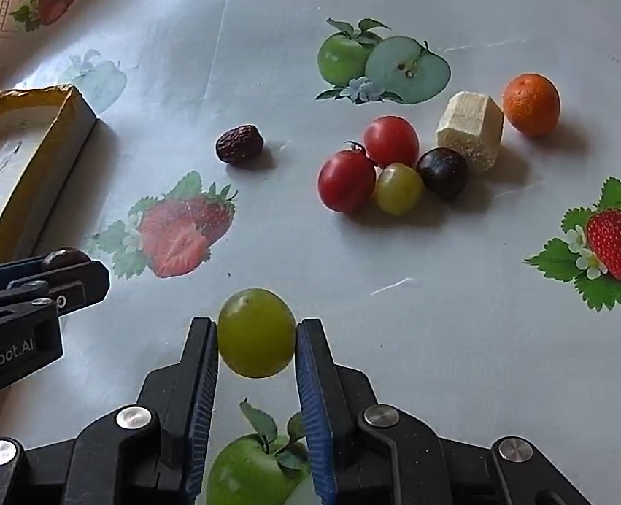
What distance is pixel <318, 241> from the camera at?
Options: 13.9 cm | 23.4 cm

23.4 cm

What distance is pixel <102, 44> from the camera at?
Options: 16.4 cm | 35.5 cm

35.5 cm

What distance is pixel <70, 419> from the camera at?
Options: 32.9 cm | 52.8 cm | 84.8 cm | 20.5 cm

20.5 cm

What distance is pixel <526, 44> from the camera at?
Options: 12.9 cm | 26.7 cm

26.7 cm

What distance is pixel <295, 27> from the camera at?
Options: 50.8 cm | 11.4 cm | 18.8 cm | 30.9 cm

30.9 cm

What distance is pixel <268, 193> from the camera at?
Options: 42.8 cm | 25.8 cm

25.8 cm

